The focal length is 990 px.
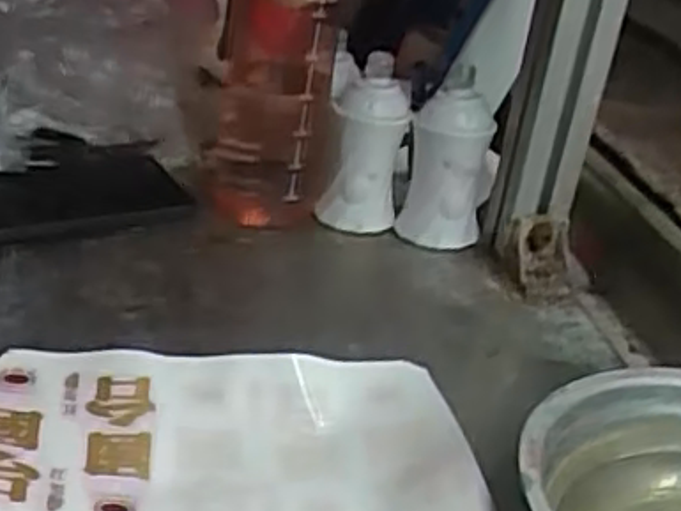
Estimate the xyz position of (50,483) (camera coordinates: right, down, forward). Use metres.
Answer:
(-0.135, 0.106, 0.439)

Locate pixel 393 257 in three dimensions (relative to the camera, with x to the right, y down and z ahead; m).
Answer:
(0.037, 0.002, 0.721)

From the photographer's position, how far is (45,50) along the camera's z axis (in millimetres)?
788

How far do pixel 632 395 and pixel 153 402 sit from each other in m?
0.241

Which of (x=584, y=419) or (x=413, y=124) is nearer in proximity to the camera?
(x=584, y=419)

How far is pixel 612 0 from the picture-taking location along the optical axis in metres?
0.651

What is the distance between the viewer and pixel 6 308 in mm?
587

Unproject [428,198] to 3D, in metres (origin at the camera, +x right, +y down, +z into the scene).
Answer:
(0.061, -0.039, 0.726)

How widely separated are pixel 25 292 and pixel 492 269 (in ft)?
1.046

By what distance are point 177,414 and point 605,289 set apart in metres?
0.390

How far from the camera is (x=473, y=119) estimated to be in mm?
711

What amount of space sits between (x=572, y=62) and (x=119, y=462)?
39.7cm

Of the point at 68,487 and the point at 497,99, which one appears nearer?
the point at 68,487

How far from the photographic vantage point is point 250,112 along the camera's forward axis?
73.6cm

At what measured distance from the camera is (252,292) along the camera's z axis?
0.668 meters

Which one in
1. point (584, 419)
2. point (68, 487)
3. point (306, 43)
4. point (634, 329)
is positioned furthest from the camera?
point (634, 329)

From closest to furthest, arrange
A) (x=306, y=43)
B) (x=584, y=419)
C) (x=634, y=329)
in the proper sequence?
1. (x=584, y=419)
2. (x=306, y=43)
3. (x=634, y=329)

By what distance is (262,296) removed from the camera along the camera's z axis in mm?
664

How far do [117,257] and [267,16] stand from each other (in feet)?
0.646

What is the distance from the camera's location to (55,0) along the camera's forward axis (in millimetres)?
792

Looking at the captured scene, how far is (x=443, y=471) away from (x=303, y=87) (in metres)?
0.305

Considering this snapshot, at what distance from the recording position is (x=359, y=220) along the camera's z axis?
2.433ft

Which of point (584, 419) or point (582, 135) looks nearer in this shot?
point (584, 419)
